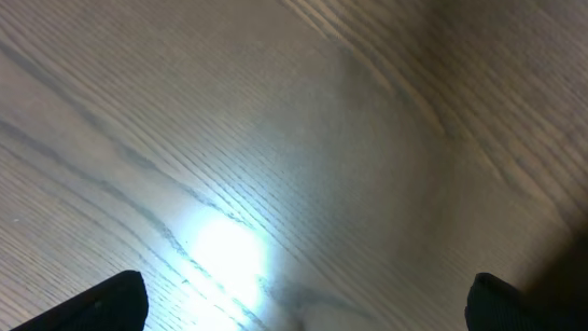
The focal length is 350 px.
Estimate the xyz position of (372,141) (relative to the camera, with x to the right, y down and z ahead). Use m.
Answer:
(0.073, -0.022, 0.326)

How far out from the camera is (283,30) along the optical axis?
0.319 m

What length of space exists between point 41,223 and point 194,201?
15.3cm

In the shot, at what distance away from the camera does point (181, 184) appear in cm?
33.6

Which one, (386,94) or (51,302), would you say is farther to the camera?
(51,302)

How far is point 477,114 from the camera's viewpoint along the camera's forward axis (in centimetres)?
32.1

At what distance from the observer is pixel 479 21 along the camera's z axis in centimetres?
31.3

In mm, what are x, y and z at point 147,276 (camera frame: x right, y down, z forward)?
(-145, 109, 347)

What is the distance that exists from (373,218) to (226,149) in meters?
0.154

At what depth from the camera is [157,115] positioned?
33.1cm

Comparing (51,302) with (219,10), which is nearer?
(219,10)

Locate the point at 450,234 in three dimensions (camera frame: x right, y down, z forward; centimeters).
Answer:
(15.1, 6.7, 33.2)

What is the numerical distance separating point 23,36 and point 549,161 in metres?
0.507

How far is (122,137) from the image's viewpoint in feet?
1.094

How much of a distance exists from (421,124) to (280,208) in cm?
15.4

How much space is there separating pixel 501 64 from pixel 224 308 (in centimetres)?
35.2

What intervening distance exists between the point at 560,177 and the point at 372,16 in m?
0.235

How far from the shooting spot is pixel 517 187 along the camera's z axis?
326 millimetres

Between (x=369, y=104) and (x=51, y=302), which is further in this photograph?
(x=51, y=302)

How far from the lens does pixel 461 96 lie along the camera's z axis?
12.58 inches

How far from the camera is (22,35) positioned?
32.7 cm
